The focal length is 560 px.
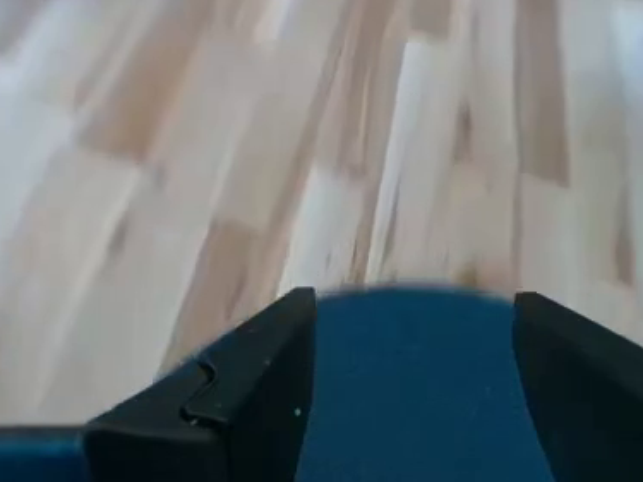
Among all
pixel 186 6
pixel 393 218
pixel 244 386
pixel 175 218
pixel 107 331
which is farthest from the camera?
pixel 186 6

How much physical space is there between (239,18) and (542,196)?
23.6 centimetres

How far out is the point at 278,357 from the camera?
7.6 centimetres

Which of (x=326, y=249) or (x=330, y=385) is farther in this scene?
(x=326, y=249)

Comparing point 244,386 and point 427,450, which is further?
point 427,450

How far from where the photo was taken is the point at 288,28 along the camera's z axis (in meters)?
0.38

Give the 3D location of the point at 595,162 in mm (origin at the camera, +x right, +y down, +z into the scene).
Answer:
(198, -57, 382)

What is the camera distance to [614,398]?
2.73 inches

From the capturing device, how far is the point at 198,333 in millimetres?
275

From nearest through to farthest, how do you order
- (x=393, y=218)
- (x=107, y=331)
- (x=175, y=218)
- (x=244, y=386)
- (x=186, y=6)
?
(x=244, y=386) < (x=107, y=331) < (x=175, y=218) < (x=393, y=218) < (x=186, y=6)

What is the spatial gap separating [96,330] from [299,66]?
0.20 metres

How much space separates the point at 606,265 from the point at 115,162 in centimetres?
30.0

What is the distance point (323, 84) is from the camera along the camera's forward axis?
36.3 centimetres

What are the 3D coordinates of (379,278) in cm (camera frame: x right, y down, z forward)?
(3.3, 2.1, 30.7)

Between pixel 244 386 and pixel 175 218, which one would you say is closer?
pixel 244 386

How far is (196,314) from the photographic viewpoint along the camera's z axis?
27.8 centimetres

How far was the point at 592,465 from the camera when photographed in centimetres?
7.5

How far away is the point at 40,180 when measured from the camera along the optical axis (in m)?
0.29

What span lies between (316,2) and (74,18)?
159 millimetres

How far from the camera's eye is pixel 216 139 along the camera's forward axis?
0.33m

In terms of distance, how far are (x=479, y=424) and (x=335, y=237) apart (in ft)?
0.41

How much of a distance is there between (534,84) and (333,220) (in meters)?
0.21

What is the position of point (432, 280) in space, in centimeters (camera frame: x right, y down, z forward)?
(6.4, 2.2, 31.2)
